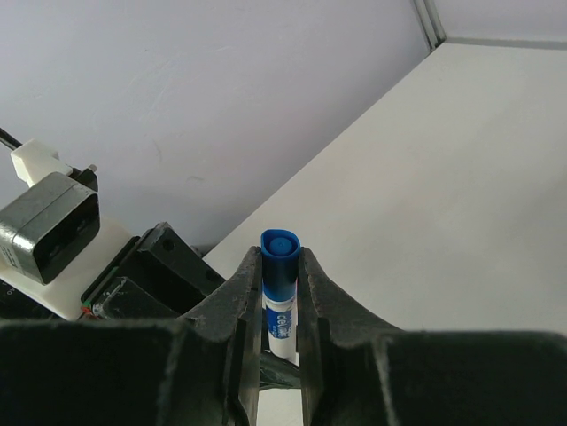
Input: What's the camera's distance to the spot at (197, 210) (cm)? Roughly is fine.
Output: 78
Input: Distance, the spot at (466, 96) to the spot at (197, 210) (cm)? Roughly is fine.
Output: 58
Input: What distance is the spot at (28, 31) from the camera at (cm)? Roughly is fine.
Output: 53
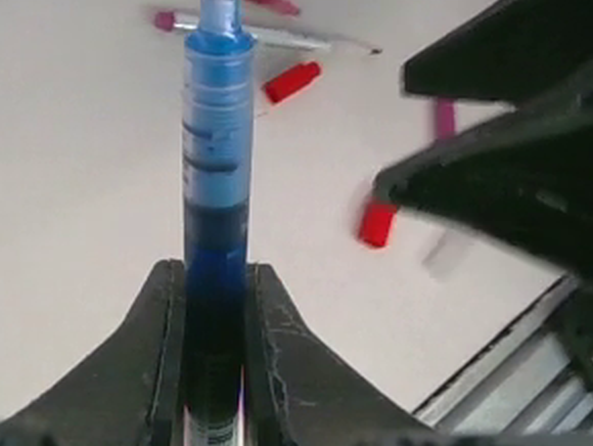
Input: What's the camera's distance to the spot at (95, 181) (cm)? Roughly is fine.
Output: 37
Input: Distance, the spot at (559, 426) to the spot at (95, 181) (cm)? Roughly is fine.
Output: 30
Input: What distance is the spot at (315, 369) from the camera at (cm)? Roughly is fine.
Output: 10
